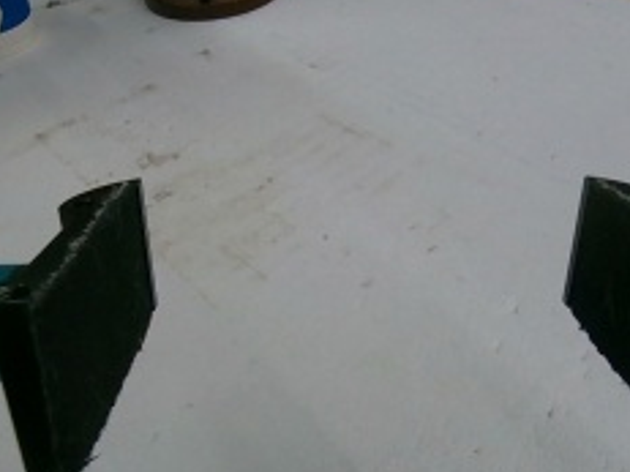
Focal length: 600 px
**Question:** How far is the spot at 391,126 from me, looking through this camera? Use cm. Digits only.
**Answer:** 30.9

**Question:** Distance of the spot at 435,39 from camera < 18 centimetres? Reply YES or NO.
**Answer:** NO.

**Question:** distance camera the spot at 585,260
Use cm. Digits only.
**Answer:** 10.6

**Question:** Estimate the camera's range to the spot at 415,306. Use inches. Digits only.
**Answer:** 8.7

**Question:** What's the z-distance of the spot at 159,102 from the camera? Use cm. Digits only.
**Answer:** 34.3

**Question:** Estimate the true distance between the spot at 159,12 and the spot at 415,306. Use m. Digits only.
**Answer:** 0.320

